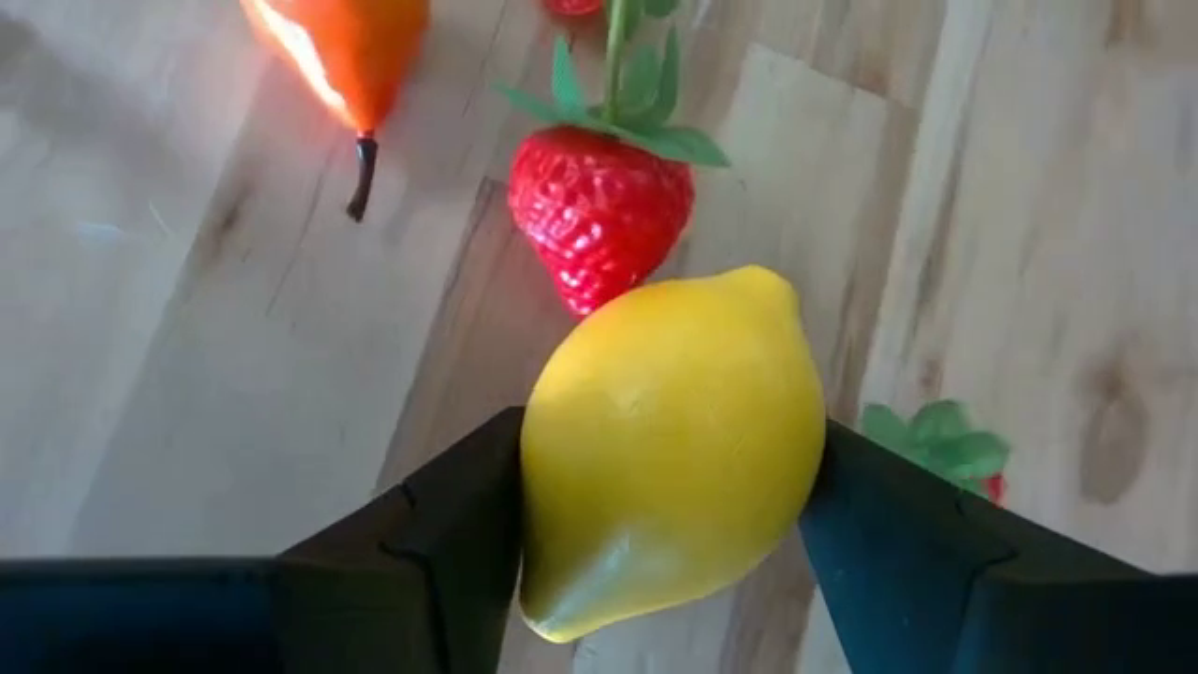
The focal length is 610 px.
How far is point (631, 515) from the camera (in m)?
0.077
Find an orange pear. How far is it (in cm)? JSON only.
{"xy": [356, 45], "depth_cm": 9.7}
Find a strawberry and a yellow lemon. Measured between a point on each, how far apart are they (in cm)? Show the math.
Strawberry: at (599, 212), depth: about 9.5 cm
Yellow lemon: at (669, 450), depth: about 7.6 cm
Difference across the image: about 3.5 cm
Depth difference = 9.5 - 7.6 = 1.9 cm
Straight-line distance = sqrt(difference across the image^2 + depth difference^2) = sqrt(3.5^2 + 1.9^2) = 4.0 cm
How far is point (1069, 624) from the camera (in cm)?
4.9
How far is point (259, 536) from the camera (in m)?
0.103
